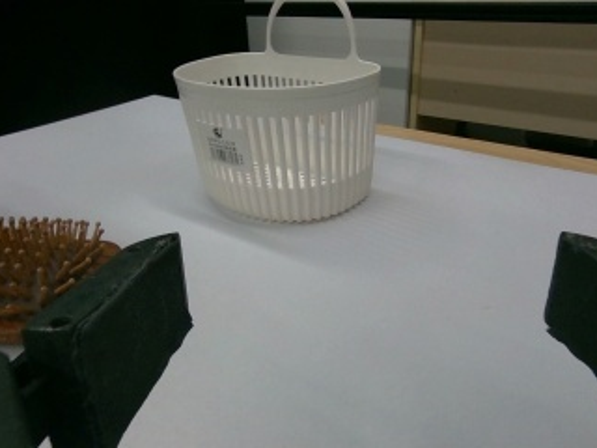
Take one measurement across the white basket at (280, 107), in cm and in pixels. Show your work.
Actual span ≈ 13.8 cm
Edges: (193, 138), (378, 87)
Span in pixels = √((378 − 193)² + (138 − 87)²) = 192 px
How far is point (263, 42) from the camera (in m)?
1.567
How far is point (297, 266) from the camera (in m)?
0.261
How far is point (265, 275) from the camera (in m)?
0.253
